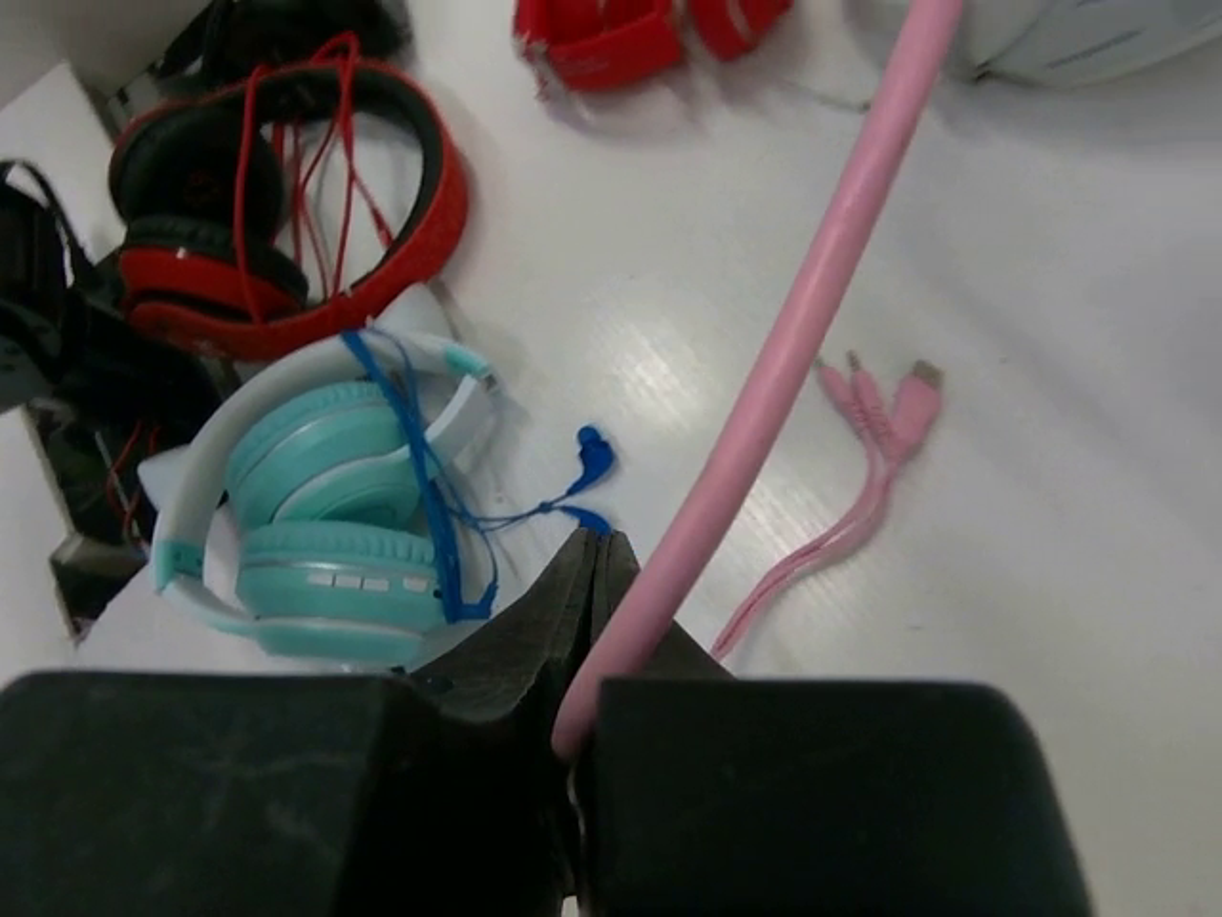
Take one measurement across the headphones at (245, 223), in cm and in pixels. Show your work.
Physical span ~ 17.2 cm
Edges: (119, 264), (459, 156)
Apparent span = sqrt((459 - 119)**2 + (264 - 156)**2) = 357 px
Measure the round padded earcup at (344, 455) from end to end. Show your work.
Physical span ~ 7.6 cm
Edges: (229, 457), (409, 455)
Apparent span = sqrt((409 - 229)**2 + (457 - 455)**2) = 180 px
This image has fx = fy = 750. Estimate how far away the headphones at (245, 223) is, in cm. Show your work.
Distance from the camera = focal length * physical span / apparent span = 750 * 17.2 / 357 = 36.1 cm
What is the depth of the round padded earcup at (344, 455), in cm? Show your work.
Distance from the camera = focal length * physical span / apparent span = 750 * 7.6 / 180 = 31.7 cm
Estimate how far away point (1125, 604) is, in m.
0.281
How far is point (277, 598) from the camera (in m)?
0.289
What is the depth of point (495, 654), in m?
0.085
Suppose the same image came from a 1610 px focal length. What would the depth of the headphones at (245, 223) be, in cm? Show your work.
Distance from the camera = focal length * physical span / apparent span = 1610 * 17.2 / 357 = 77.6 cm
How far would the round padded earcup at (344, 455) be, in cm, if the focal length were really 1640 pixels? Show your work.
Distance from the camera = focal length * physical span / apparent span = 1640 * 7.6 / 180 = 69.2 cm
